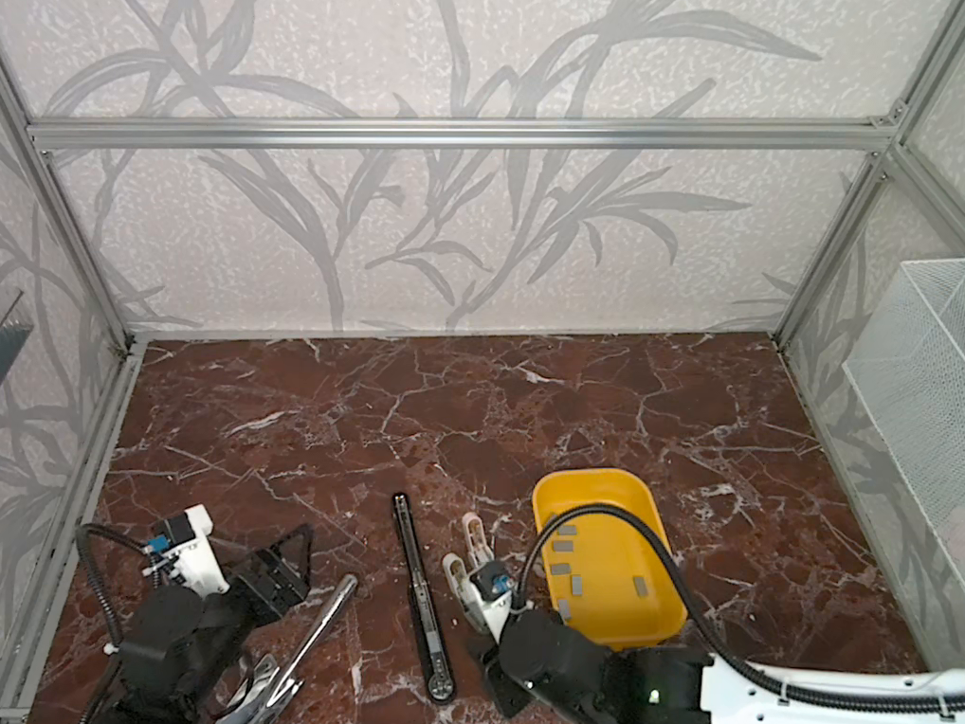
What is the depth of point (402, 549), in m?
0.955
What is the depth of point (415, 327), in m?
1.270
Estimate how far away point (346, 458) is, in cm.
107.9
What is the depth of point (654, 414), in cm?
113.6
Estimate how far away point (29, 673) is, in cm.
88.6
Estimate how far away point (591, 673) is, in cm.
57.4
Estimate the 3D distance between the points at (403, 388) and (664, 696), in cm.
69.8
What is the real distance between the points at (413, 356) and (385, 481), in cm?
26.0
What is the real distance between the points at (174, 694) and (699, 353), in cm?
99.8
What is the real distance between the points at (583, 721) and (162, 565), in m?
0.410
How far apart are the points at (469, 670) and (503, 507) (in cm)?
24.0
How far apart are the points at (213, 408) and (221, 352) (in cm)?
12.8
